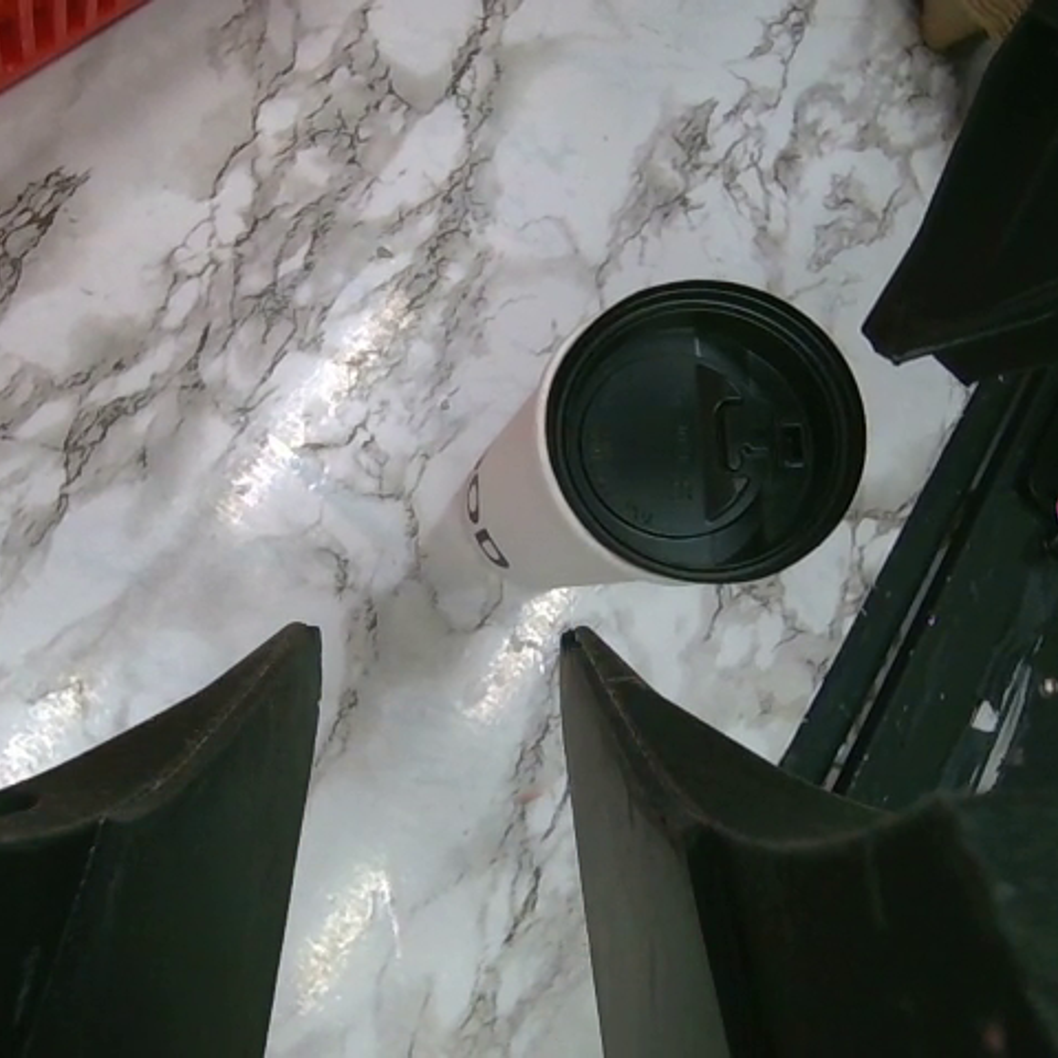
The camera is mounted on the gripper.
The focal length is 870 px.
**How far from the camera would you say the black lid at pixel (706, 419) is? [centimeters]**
approximately 25.6 cm

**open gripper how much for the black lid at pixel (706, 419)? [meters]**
approximately 0.091 m

